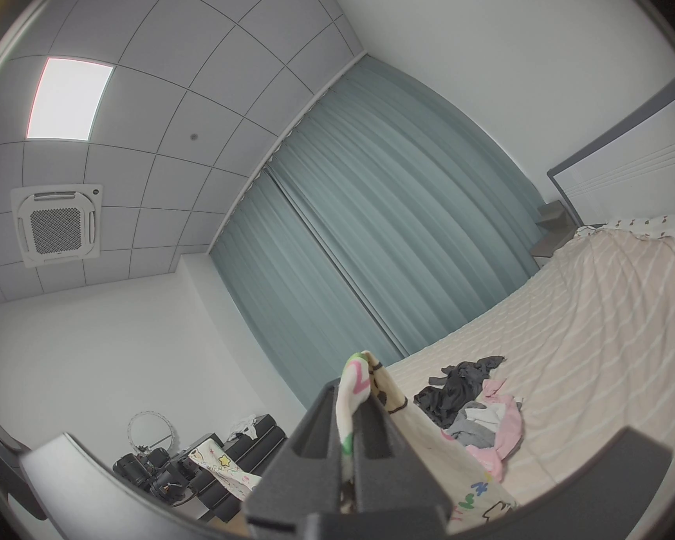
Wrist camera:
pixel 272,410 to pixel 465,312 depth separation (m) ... 0.59
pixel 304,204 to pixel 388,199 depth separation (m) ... 0.37
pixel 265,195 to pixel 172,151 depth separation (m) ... 0.89
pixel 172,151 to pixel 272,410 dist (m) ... 2.89
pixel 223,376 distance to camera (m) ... 2.21
